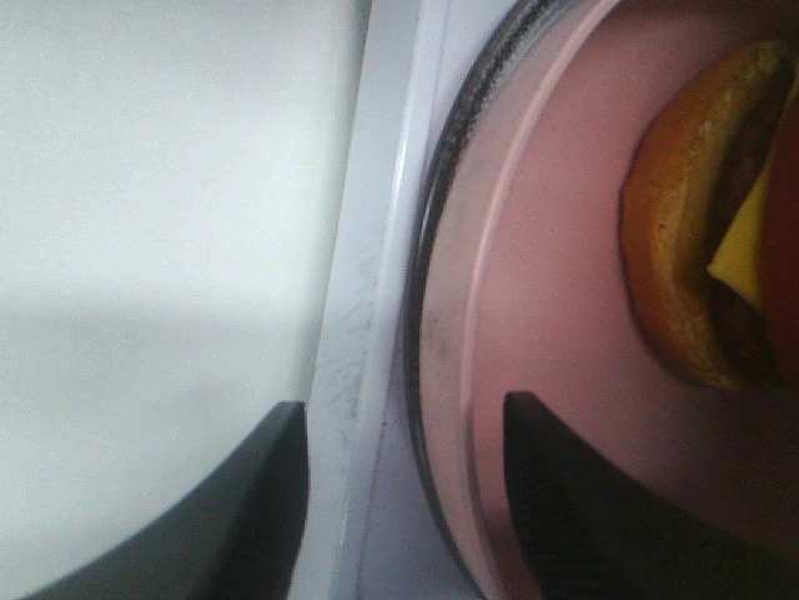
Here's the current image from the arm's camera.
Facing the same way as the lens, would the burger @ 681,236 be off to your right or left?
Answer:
right
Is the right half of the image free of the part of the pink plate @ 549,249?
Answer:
no
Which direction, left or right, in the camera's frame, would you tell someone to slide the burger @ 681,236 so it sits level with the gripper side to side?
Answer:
left
